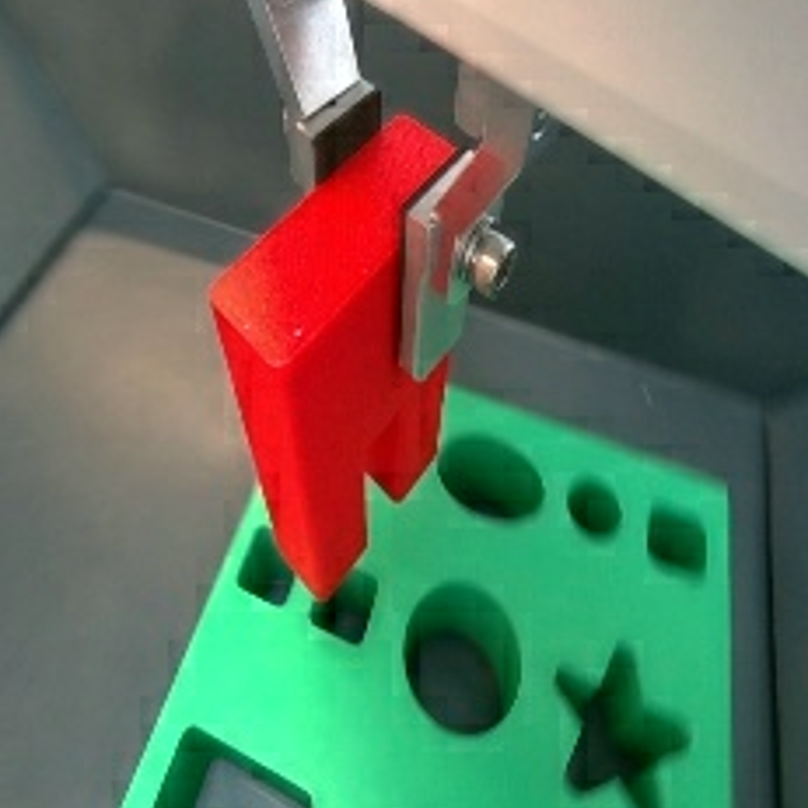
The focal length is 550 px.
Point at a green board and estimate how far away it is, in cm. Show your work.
Pixel: (582, 571)
Edge pixels: (201, 626), (729, 626)
Apparent size = 729 - 201 = 528 px
Real size ~ 24.3 cm
Depth = focal length * real size / apparent size = 550 * 24.3 / 528 = 25.3 cm
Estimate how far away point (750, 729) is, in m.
0.272
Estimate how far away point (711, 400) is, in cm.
36.3
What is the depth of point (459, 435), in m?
0.298
